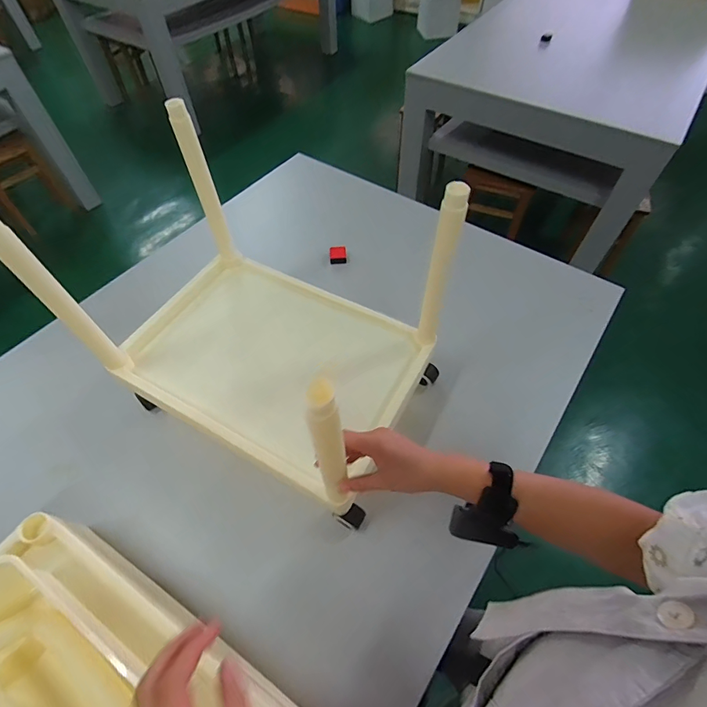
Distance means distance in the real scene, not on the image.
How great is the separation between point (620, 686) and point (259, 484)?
0.565 m

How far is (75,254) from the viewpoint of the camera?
2289 mm

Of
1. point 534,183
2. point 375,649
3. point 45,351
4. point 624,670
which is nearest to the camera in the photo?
point 624,670

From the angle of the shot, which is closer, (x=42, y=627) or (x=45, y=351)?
(x=42, y=627)

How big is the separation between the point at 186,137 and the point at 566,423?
1580mm

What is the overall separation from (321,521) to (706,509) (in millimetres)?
502

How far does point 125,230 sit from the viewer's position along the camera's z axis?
2.321 m

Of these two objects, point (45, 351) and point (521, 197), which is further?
point (521, 197)

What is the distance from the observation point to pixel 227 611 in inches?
23.84

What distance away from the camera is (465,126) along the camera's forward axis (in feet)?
5.494

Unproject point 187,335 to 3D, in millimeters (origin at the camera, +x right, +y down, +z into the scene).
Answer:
(-304, -32, 730)

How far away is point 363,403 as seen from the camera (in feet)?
2.523

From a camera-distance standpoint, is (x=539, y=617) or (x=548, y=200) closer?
(x=539, y=617)

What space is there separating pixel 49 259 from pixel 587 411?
9.223 feet

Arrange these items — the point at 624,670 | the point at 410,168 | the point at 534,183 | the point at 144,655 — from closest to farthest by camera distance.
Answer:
the point at 624,670 → the point at 144,655 → the point at 534,183 → the point at 410,168

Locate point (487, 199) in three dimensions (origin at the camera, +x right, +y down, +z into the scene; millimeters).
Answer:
(615, -703, 1828)

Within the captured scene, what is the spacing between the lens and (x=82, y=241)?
2276 mm

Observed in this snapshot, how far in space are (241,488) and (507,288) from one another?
798 mm

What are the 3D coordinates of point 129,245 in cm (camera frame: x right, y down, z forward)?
(-131.9, -63.3, 234.9)

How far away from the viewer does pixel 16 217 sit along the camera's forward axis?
2.022 metres

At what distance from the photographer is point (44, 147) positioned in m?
1.958

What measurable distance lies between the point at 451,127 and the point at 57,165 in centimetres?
194.7

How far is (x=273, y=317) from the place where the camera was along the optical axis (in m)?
0.746
